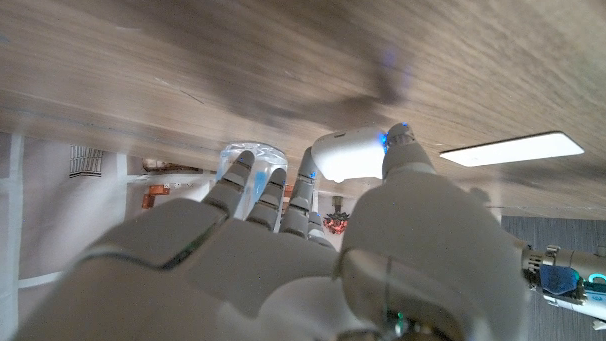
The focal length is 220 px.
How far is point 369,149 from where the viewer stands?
0.132 m

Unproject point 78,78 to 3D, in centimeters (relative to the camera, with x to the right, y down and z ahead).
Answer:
(-17.7, -6.7, 18.8)

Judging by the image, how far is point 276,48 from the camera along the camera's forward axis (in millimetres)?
117

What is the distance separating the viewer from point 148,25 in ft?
0.383

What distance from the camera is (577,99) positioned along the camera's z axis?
11.5cm

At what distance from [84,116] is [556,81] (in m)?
0.434

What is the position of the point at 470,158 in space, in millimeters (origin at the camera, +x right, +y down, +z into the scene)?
(173, -11, 222)

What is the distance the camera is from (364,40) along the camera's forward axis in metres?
0.102

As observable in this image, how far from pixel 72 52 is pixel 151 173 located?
499 millimetres

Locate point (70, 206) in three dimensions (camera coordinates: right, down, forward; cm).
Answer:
(-52.6, 7.7, 52.7)

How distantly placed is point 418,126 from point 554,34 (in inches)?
3.63

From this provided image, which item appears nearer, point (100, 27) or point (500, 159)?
point (100, 27)

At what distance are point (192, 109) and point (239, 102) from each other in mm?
59

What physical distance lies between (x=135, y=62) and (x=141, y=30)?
0.128ft

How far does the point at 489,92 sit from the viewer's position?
0.399ft

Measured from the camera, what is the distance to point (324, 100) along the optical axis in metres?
0.159

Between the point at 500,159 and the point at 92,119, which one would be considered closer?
the point at 500,159

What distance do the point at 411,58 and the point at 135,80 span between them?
0.189 m

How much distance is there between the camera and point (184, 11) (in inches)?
4.10

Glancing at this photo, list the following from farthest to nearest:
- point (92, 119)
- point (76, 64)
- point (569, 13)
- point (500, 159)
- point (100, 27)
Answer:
point (92, 119) > point (500, 159) > point (76, 64) > point (100, 27) > point (569, 13)

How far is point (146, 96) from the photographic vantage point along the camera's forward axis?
0.656 ft

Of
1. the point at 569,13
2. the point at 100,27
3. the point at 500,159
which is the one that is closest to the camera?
the point at 569,13

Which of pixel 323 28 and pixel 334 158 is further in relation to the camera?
pixel 334 158
